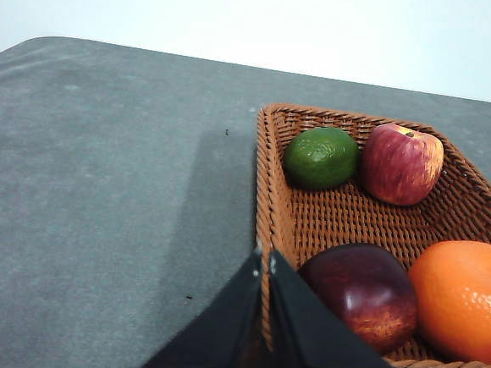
Tell me the width of the green fruit at pixel (321, 159) in the real world. Use cm. Just the number. 7.1
Depth-wise, the dark red fruit at pixel (364, 294) or the green fruit at pixel (321, 159): which comes first? dark red fruit
Give me the range from the camera to the orange. Use cm. Just the number. 20.4
How far does the wicker basket lie from the point of view of this shot? Use cm. Just the number. 25.6
